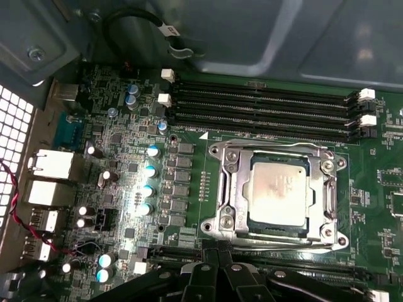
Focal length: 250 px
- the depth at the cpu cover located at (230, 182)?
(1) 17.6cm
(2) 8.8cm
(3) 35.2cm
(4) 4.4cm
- 1
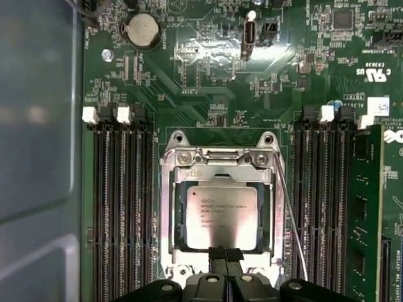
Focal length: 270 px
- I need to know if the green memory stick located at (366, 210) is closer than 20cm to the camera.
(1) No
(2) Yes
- 2
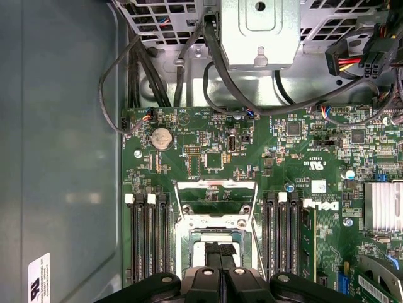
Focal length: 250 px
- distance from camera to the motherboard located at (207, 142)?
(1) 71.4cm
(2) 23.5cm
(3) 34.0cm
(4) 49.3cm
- 2
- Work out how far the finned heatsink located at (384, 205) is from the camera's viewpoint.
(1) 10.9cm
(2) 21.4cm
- 2
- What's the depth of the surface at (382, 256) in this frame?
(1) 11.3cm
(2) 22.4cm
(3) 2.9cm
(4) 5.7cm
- 2
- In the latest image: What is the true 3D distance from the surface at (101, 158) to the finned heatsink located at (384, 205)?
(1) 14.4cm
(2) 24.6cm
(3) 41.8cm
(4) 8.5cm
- 2
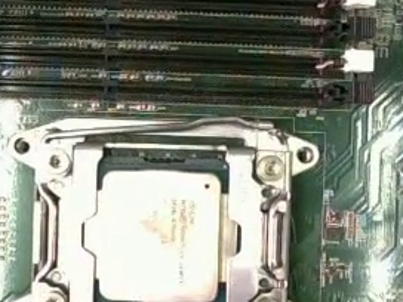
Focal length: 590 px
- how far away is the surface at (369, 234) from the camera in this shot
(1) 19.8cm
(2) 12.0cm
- 1
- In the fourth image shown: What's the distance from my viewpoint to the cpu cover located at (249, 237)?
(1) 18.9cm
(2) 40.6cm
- 1
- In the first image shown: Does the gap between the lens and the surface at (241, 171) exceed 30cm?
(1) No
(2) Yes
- 1
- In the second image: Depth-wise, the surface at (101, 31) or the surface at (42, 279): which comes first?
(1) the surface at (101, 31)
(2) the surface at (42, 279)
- 2
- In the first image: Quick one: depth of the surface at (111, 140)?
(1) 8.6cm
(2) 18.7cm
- 2
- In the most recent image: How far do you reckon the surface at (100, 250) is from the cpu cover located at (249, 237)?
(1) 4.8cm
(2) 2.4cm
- 1
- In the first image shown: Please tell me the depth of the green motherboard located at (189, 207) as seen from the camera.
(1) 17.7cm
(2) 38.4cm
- 1
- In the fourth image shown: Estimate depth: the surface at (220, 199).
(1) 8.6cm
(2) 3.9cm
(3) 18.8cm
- 3
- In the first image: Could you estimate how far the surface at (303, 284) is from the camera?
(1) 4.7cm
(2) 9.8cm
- 2
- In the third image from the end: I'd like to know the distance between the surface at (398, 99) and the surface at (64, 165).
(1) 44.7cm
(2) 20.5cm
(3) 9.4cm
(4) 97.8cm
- 2
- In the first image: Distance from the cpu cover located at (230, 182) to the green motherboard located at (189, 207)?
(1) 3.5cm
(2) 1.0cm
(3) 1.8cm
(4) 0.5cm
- 1
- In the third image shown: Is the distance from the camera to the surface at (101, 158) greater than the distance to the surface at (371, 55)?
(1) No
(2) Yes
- 2
